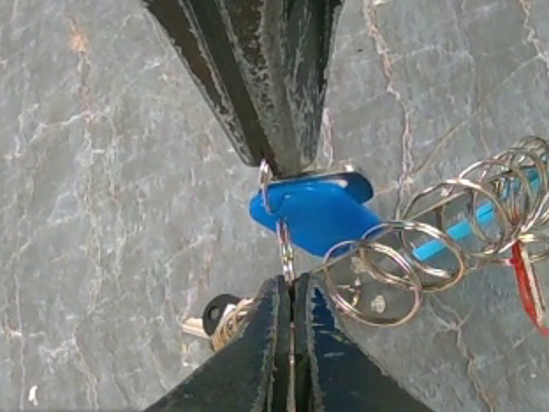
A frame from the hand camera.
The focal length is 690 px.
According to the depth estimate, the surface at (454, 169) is 29.7 cm from the camera.
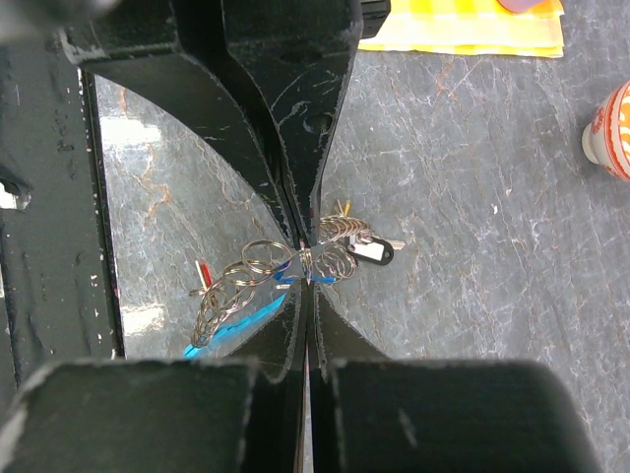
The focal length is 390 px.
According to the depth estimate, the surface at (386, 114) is 34.9 cm from the camera.
